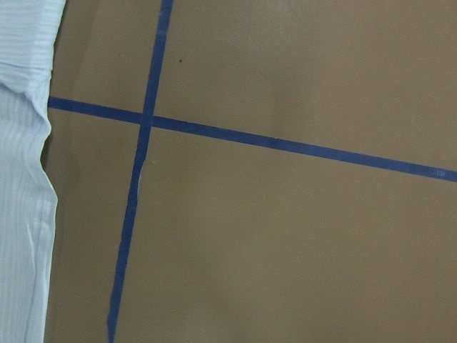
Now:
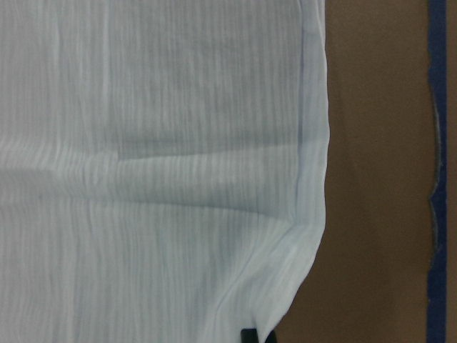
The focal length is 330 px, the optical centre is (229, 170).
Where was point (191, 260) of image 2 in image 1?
out of view
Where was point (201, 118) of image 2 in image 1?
out of view
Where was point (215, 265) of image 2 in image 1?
out of view
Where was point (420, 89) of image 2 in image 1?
[102, 325]
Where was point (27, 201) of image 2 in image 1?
out of view
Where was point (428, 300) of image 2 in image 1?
out of view
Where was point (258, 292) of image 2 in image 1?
out of view
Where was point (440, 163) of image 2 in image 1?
out of view
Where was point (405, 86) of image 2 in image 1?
[94, 321]
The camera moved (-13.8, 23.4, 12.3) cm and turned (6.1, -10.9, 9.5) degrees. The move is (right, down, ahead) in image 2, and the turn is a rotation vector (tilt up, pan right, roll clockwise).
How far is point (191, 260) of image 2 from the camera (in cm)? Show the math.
In image 1: out of view, so can't triangulate
Depth by eye ≈ 19.6 cm
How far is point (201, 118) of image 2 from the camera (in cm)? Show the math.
In image 1: out of view, so can't triangulate
Depth by eye ≈ 19.8 cm
